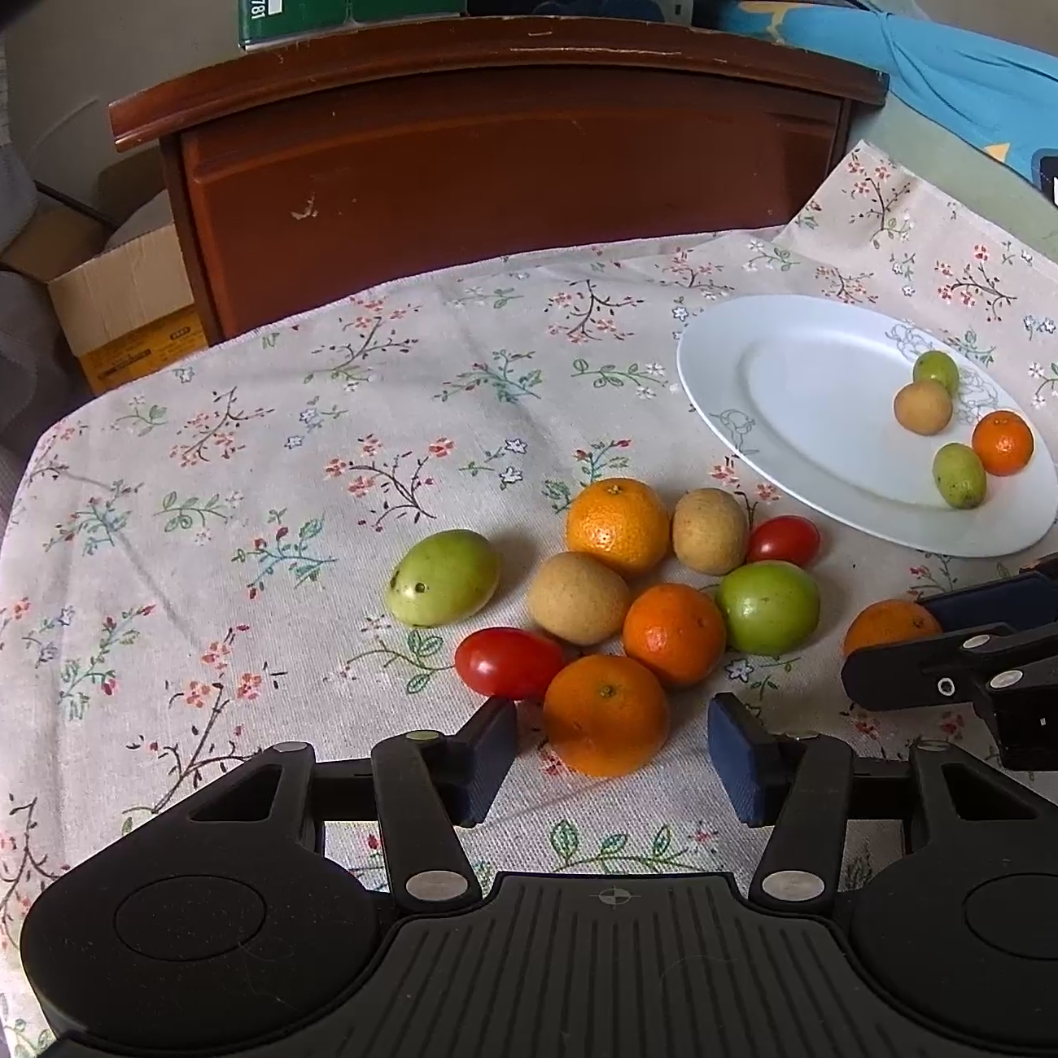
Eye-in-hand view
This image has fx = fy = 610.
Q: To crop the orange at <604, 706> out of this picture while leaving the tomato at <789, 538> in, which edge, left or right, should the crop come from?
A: Left.
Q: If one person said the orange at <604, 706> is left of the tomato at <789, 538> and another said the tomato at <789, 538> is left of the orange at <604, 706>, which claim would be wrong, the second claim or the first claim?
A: The second claim.
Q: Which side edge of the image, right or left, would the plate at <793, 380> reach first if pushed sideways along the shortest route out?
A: Right.
